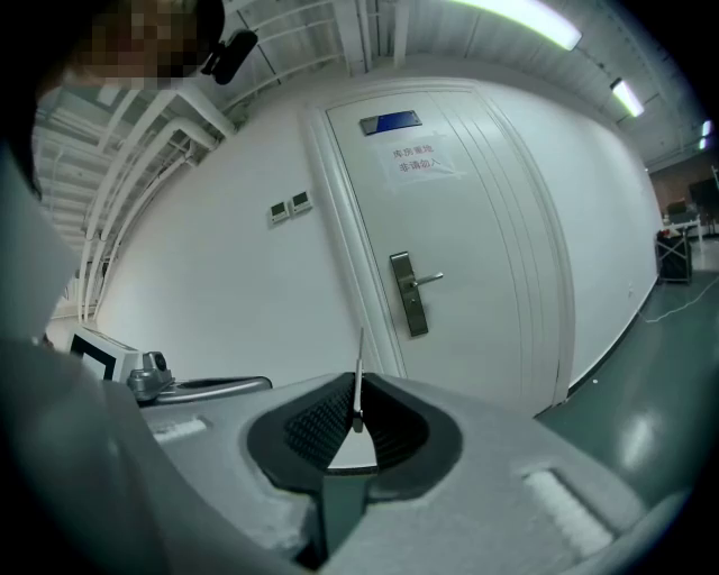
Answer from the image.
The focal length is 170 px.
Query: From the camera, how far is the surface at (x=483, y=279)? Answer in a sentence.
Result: I'd say 58.8 cm.
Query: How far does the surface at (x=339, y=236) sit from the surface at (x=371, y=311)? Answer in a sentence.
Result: The distance is about 31.0 cm.
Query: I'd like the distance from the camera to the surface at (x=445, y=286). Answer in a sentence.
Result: The depth is 60.9 cm.
